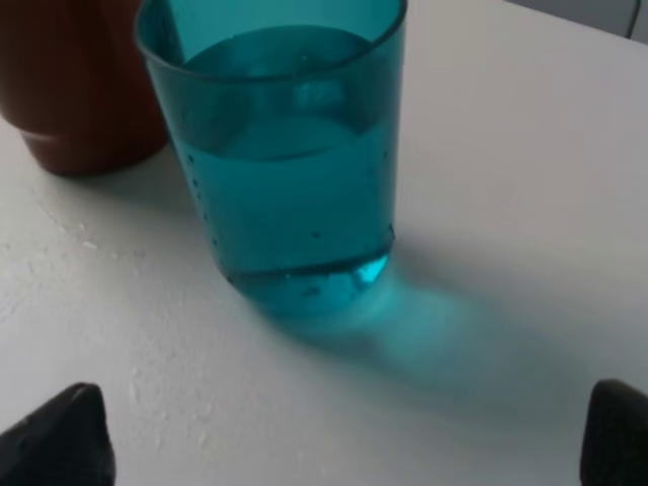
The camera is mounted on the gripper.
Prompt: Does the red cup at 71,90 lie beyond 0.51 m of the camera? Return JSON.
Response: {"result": false}

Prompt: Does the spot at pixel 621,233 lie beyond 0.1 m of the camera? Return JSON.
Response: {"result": true}

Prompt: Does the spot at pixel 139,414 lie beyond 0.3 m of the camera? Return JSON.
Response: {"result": false}

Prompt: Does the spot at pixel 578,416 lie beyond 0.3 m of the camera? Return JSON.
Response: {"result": false}

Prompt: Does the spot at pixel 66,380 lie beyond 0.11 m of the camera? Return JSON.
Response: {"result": true}

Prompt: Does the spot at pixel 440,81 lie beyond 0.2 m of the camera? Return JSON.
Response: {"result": true}

